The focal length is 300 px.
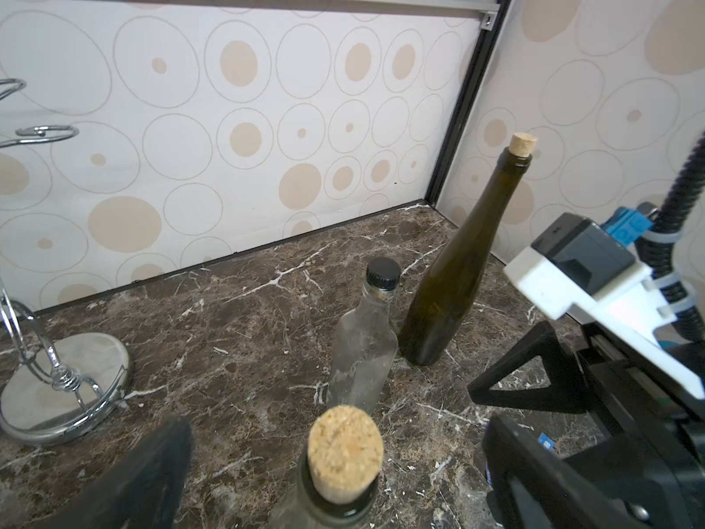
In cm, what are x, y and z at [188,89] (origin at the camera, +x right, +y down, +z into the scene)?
(-24.8, -24.7, 43.2)

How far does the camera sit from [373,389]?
334mm

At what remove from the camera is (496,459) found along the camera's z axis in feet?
0.300

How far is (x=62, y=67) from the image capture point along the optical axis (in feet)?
1.134

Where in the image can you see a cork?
(345, 450)

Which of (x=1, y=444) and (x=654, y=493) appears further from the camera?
(x=1, y=444)

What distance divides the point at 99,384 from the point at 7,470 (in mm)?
110

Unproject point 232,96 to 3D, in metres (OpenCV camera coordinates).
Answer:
(-0.197, -0.257, 0.472)

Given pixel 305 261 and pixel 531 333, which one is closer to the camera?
pixel 531 333

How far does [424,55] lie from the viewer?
0.626 meters

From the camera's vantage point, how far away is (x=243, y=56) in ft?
1.466

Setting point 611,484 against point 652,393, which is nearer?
point 611,484

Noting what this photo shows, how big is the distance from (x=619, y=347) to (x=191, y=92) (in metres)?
0.559

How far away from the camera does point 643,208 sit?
15.2 cm

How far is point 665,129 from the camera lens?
1.648ft

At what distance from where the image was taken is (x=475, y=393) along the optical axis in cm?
24.6

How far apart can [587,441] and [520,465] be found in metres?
0.516

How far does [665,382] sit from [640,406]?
1.9 centimetres
